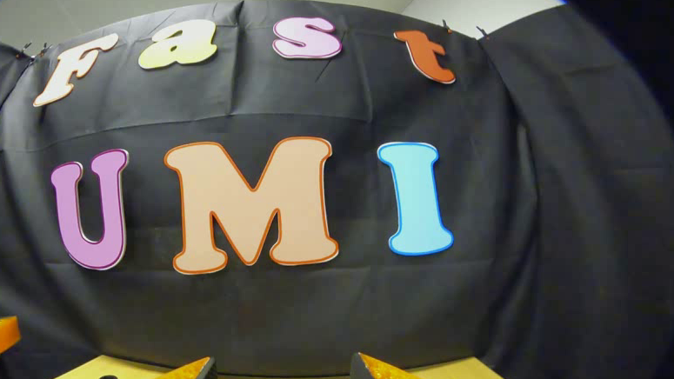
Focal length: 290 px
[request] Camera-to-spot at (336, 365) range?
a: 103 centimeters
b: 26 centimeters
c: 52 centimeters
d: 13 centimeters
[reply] c
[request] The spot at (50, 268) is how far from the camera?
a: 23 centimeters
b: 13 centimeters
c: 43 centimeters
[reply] c
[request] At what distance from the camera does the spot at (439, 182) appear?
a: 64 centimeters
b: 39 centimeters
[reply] a
